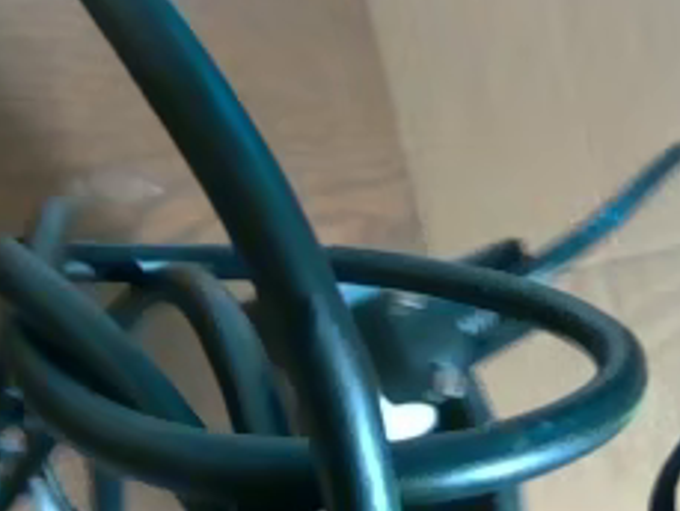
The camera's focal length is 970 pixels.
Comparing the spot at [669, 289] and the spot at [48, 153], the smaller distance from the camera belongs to the spot at [48, 153].
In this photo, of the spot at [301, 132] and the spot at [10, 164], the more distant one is the spot at [301, 132].
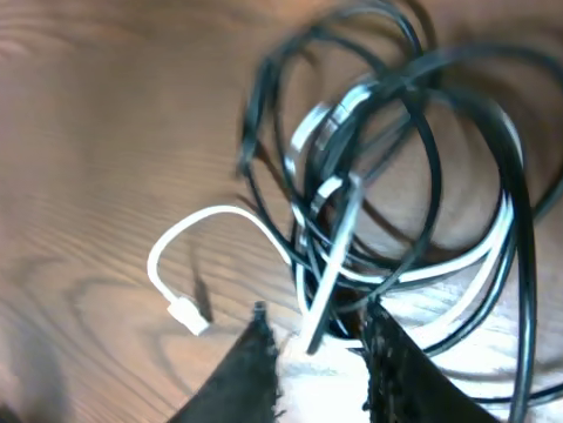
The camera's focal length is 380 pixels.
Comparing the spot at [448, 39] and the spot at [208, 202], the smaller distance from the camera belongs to the spot at [448, 39].
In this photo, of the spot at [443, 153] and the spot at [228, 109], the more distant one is the spot at [228, 109].
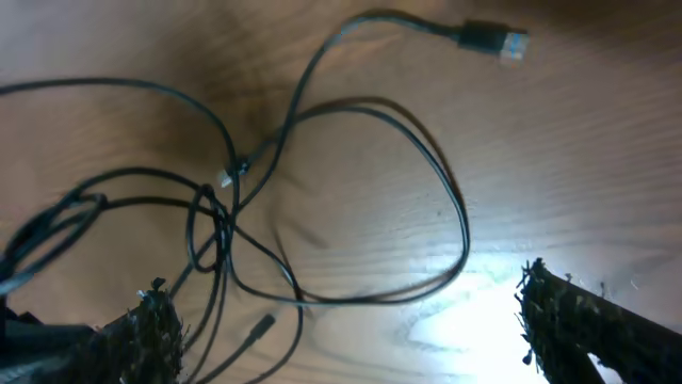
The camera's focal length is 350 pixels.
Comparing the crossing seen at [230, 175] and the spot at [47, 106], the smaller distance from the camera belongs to the crossing seen at [230, 175].
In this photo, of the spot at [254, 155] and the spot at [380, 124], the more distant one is the spot at [254, 155].
